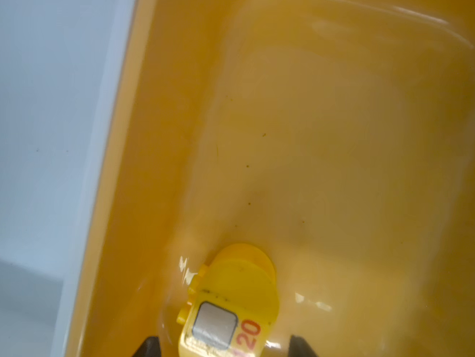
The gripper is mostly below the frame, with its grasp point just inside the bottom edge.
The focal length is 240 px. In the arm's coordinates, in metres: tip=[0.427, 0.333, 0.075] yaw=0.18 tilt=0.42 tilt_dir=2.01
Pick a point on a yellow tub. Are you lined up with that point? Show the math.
Yellow tub: pixel (383, 144)
Spot straight below the gripper: (227, 322)
Error right in the image ~ 0.081 m
Error up in the image ~ 0.081 m
Image right, in the arm's axes = (cos(yaw), sin(yaw)) = (cos(0.18), sin(0.18)) = (0.984, 0.179)
Image up, in the arm's axes = (-sin(yaw), cos(yaw)) = (-0.179, 0.984)
Move = error right * image right + error up * image up = 0.081 * (0.984, 0.179) + 0.081 * (-0.179, 0.984) = (0.065, 0.094) m
New position = tip + move = (0.427, 0.333) + (0.065, 0.094) = (0.492, 0.427) m
Length of the move = sqrt(0.065**2 + 0.094**2) = 0.114 m
Lined up (within 0.02 m)? 0.114 >= 0.02, so no
